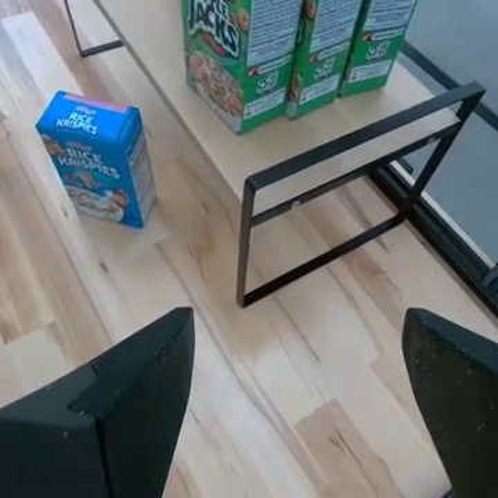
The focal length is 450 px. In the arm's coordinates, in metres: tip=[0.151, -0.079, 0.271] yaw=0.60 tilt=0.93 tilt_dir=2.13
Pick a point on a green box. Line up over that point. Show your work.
Green box: pixel (382, 29)
Going straight down, the gripper lands at: (253, 470)
Gap right in the picture ≈ 0.077 m
Gap up in the picture ≈ 0.253 m
Picture right, in the arm's axes = (cos(yaw), sin(yaw)) = (cos(0.60), sin(0.60)) = (0.825, 0.565)
Picture up, in the arm's axes = (-sin(yaw), cos(yaw)) = (-0.565, 0.825)
Move = gap right × picture right + gap up × picture up = 0.077 × (0.825, 0.565) + 0.253 × (-0.565, 0.825) = (-0.079, 0.252) m
New position = tip + move = (0.151, -0.079) + (-0.079, 0.252) = (0.072, 0.173) m
Length of the move = √((-0.079)² + 0.252²) = 0.264 m
Lined up before moving (within 0.02 m)? 0.264 ≥ 0.02, so no
